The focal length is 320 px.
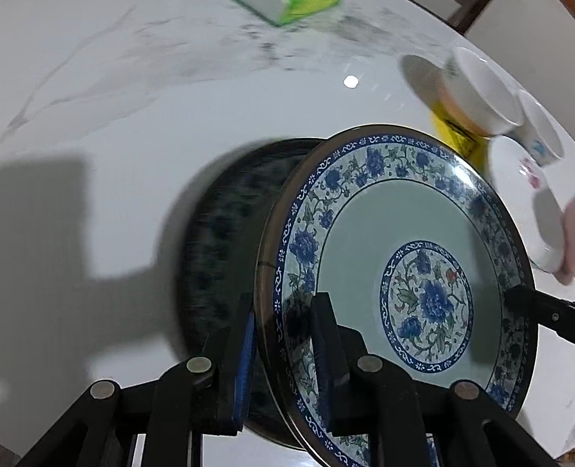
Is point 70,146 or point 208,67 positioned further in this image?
point 208,67

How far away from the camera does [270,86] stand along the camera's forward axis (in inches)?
9.77

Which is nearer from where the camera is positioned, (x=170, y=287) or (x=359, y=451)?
(x=359, y=451)

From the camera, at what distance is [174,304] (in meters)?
0.170

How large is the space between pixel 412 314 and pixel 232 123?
0.576 feet

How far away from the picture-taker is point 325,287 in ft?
0.455

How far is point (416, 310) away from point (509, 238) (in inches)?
3.92

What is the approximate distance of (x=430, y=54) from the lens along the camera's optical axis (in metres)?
0.379

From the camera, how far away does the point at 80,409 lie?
0.190ft

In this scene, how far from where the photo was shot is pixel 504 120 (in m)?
0.267

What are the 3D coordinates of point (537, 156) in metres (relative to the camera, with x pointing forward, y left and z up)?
(0.321, -0.330, 0.098)

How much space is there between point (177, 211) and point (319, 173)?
0.311ft

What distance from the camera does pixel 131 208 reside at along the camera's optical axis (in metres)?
0.179

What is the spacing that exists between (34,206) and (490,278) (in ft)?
0.984

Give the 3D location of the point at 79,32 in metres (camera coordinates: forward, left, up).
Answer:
(0.205, 0.192, 0.182)

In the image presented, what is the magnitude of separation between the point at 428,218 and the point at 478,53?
20.93 inches

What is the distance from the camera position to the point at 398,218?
16.8cm

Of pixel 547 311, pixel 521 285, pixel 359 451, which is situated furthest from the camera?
pixel 521 285

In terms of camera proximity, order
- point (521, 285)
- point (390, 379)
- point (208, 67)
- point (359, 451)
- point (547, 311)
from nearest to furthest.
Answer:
point (390, 379) → point (359, 451) → point (547, 311) → point (521, 285) → point (208, 67)

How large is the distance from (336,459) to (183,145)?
7.90 inches

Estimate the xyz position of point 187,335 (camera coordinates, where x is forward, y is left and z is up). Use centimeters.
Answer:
(15.7, 5.2, -5.4)

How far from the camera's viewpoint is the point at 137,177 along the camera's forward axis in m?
0.187
